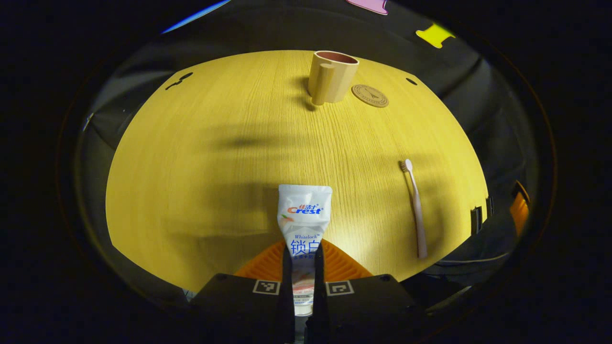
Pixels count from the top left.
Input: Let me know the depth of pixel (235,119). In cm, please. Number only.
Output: 22.1
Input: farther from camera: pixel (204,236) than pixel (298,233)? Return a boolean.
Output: True
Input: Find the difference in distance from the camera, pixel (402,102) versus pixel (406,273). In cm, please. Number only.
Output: 14.4
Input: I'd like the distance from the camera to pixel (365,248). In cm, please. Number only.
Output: 16.7
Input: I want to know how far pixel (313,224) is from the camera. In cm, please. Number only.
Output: 11.8
